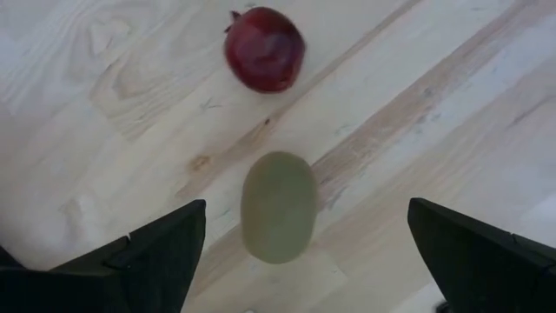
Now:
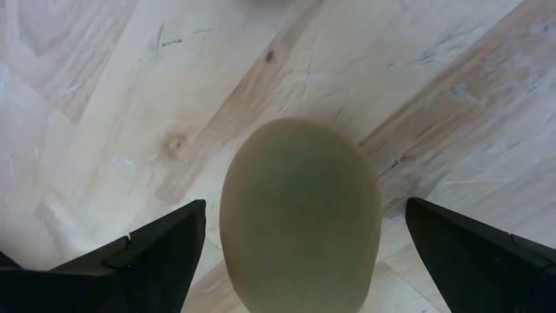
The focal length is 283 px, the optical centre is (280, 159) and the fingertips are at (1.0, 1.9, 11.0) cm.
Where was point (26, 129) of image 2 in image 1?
[86, 142]
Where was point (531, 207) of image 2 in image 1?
[378, 207]
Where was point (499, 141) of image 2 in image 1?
[366, 173]
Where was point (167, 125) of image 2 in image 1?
[198, 151]
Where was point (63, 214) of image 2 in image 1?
[86, 210]
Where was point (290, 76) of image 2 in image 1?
[276, 133]
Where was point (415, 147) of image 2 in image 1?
[332, 173]
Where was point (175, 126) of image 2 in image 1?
[203, 152]
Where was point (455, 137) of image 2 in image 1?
[348, 170]
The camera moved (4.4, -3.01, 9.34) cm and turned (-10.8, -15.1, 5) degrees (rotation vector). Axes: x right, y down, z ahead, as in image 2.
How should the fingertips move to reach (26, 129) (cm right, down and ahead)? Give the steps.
Match in image 1: (86, 142)
Lens distortion: small
Without the rotation = (86, 142) rotated by (10.8, 15.1, -5) degrees = (175, 105)
Disparity in x = 175 − 26 = 149 px
Pixels from centre = 175 − 280 = -105 px
Depth = (focal length × move right − pixels from centre × move ahead) / disparity = (283 × 4.4 − (-105) × 9.34) / 149 = (1245.2 − (-980.7)) / 149 = 2225.9 / 149 = 14.9 cm
Right of the camera ≈ -13.6 cm
Down from the camera ≈ -1.7 cm
From the fingertips = (right, down, depth) − fingertips = (-13.6, -1.7, 14.9) − (1.0, 1.9, 11.0) = (-14.6, -3.6, 3.9) cm
Between the fingers? no
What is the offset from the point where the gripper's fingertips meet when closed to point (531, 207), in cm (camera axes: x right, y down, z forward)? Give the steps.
Match in image 1: (378, 207)
Lens distortion: small
Without the rotation = (378, 207) rotated by (10.8, 15.1, -5) degrees = (473, 143)
Disparity in y = 143 − 207 = -64 px
Pixels from centre = 143 − 159 = -16 px
Depth = (focal length × move down − pixels from centre × move ahead) / disparity = (283 × (-3.01) − (-16) × 9.34) / (-64) = (-851.83 − (-149.44)) / (-64) = -702.39 / (-64) = 11.0 cm
Right of the camera = (x − centre x) × depth / focal length = (531 − 280) × 11.0 / 283 = 9.8 cm
Down from the camera = (y − centre y) × depth / focal length = (207 − 159) × 11.0 / 283 = 1.9 cm
From the fingertips = (right, down, depth) − fingertips = (9.8, 1.9, 11.0) − (1.0, 1.9, 11.0) = (8.8, 0.0, 0.0) cm
Between the fingers? no
